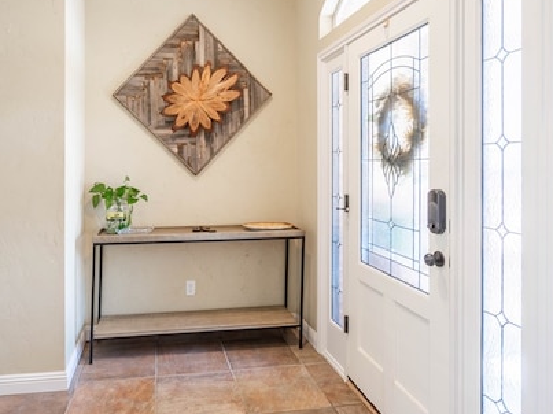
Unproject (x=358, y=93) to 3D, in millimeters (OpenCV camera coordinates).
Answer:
(447, -636, 2311)

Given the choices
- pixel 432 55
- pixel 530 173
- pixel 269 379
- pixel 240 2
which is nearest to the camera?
pixel 530 173

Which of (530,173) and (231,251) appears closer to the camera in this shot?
(530,173)

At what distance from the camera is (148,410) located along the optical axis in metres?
2.18

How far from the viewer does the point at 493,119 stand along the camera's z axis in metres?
1.49

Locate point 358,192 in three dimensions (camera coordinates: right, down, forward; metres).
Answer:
(0.45, -0.09, 2.37)

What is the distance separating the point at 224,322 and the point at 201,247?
59 centimetres

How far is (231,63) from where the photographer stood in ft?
10.2

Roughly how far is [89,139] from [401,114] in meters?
2.14

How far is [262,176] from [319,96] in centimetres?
78

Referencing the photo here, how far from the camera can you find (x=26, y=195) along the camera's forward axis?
2.20 meters

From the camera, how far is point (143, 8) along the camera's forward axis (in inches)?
114

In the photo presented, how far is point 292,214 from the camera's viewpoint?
131 inches

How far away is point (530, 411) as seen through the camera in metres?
1.38

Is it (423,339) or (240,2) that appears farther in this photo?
(240,2)

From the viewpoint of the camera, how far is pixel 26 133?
85.5 inches

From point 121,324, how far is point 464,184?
234 cm

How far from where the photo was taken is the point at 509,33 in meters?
1.40

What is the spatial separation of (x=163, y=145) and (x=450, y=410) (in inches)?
93.2

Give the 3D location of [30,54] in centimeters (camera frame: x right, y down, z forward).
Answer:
(-141, -88, 214)

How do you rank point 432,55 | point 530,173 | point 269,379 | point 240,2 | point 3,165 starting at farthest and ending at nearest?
point 240,2, point 269,379, point 3,165, point 432,55, point 530,173

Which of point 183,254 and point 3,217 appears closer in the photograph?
point 3,217

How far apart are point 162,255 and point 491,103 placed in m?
2.39
